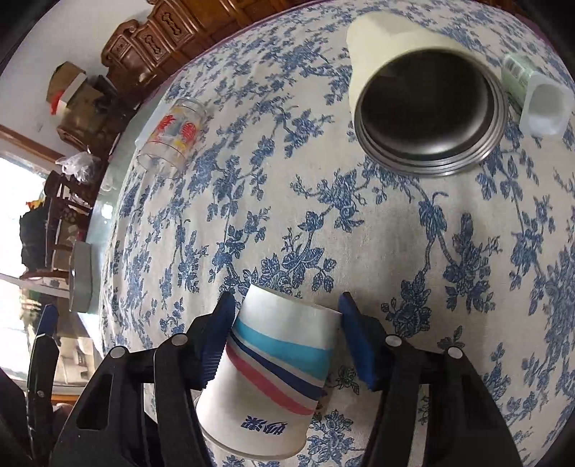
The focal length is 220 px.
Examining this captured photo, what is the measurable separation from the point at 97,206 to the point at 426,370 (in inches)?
33.90

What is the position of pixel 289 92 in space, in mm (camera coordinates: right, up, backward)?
(4, 165, -203)

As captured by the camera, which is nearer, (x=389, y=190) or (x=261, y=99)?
(x=389, y=190)

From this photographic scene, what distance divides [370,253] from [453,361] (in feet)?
0.28

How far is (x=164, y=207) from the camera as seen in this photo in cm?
25.9

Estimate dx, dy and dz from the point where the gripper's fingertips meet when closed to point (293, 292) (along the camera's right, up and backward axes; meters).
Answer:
(0.004, 0.002, -0.018)

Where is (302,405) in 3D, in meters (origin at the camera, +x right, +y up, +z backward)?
(0.008, -0.080, -0.087)

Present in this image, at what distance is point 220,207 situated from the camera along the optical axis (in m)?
0.20

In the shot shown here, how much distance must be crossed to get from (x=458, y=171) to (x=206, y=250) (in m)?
0.22

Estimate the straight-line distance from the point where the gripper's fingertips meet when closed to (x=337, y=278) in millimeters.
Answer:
35

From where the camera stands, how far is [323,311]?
0.328ft

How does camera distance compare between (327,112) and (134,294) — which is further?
(134,294)

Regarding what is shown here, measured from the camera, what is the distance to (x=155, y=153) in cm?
22.0

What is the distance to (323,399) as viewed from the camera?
0.12m

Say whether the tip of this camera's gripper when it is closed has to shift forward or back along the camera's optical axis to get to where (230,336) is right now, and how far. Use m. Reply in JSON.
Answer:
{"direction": "back", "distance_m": 0.027}

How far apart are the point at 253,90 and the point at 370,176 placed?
8.09 inches

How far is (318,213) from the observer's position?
0.15 meters

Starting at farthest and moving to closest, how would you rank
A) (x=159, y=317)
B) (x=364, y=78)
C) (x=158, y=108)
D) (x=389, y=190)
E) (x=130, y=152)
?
1. (x=130, y=152)
2. (x=158, y=108)
3. (x=159, y=317)
4. (x=389, y=190)
5. (x=364, y=78)

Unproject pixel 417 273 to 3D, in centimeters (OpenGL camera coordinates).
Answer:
(7.8, -1.8, -11.3)

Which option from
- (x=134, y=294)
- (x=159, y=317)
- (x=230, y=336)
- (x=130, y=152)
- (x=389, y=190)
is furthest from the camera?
(x=130, y=152)

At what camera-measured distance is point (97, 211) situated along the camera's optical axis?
1.695ft

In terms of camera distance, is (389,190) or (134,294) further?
(134,294)

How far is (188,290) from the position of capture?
198 mm

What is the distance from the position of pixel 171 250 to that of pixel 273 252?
0.14 metres

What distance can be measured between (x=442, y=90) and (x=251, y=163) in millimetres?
173

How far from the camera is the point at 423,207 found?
0.12 m

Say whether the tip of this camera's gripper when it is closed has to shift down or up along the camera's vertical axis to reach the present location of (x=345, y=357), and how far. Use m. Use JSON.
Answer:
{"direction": "down", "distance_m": 0.035}
